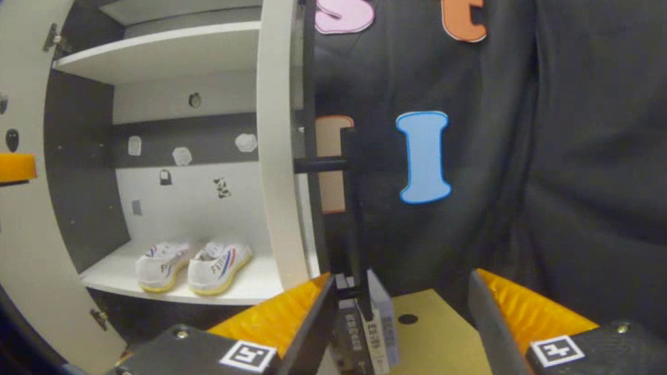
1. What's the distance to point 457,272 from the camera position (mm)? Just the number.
914
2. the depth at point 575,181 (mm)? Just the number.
604
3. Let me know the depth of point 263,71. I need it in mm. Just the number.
116
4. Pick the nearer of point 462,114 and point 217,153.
point 217,153
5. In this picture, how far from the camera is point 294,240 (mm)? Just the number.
134
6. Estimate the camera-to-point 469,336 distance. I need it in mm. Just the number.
643
